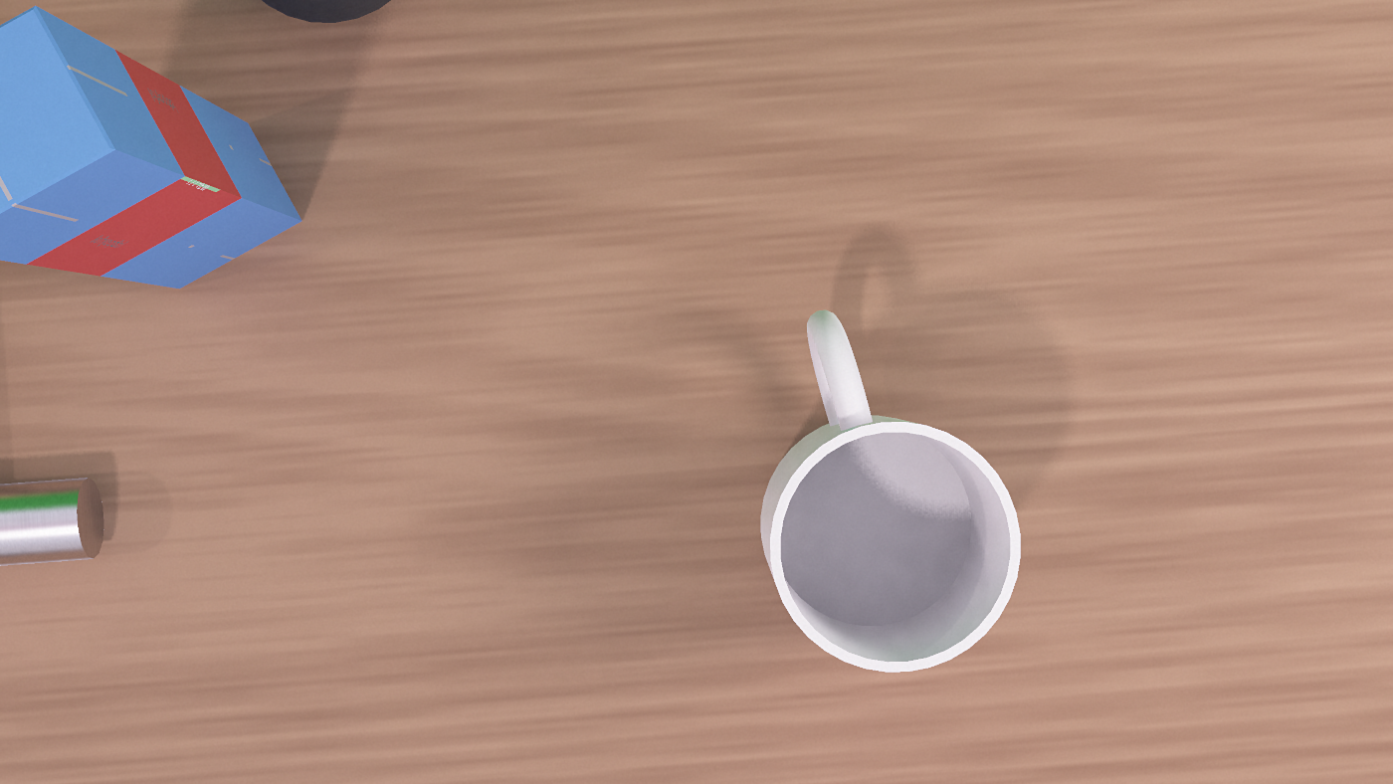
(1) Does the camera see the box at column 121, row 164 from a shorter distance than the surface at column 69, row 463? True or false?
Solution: true
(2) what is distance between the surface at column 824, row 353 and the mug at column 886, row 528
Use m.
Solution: 0.089
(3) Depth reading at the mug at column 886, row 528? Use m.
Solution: 0.622
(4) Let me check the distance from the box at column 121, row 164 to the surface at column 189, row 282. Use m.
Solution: 0.188
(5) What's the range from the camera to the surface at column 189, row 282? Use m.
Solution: 0.622
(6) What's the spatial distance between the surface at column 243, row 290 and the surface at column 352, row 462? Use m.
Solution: 0.069
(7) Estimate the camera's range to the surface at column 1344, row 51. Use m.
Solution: 0.624
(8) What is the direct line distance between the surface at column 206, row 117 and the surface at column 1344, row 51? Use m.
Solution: 0.373
